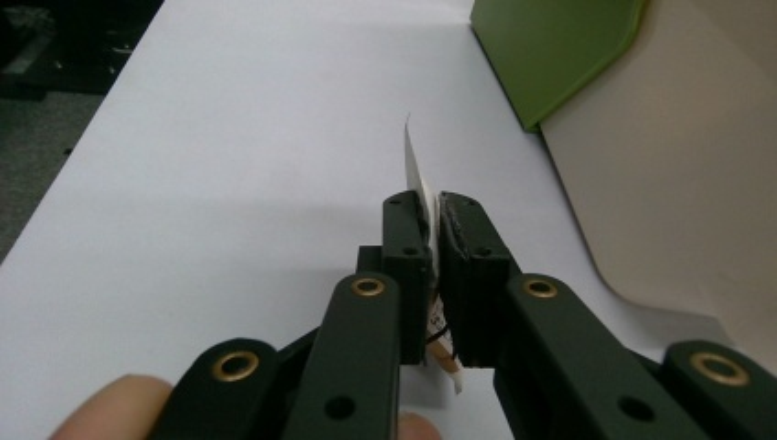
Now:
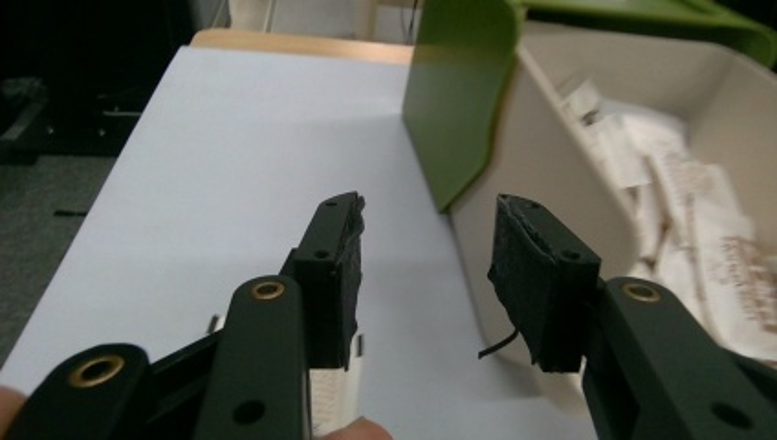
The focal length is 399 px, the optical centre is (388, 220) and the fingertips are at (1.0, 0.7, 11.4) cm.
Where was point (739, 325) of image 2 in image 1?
out of view
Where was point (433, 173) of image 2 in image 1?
[513, 93]
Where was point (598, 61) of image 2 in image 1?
out of view
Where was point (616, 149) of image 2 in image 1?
out of view
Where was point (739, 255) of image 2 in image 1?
out of view
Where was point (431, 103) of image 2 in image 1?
[514, 15]
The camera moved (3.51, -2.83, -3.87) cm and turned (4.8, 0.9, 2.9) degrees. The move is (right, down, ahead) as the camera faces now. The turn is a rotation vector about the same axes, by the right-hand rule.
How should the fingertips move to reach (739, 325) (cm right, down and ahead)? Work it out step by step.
Same point in image 1: out of view, so can't triangulate
Depth by eye ≈ 15.9 cm
Right of the camera = (x - centre x) × depth / focal length = (739 - 388) × 15.9 / 399 = 14.0 cm
Down from the camera = (y - centre y) × depth / focal length = (325 - 220) × 15.9 / 399 = 4.2 cm
Offset = (right, down, depth) - fingertips = (14.0, 4.2, 15.9) - (1.0, 0.7, 11.4) = (13.0, 3.5, 4.5) cm
Would the fingertips close on that exact spot? no
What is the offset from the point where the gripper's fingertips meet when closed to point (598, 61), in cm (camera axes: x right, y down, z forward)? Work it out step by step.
Same point in image 1: out of view, so can't triangulate
Depth by eye ≈ 20.1 cm
Right of the camera ≈ 10.7 cm
Down from the camera ≈ -8.1 cm
Offset = (right, down, depth) - fingertips = (10.7, -8.1, 20.1) - (1.0, 0.7, 11.4) = (9.7, -8.8, 8.7) cm
Would the fingertips close on that exact spot? no
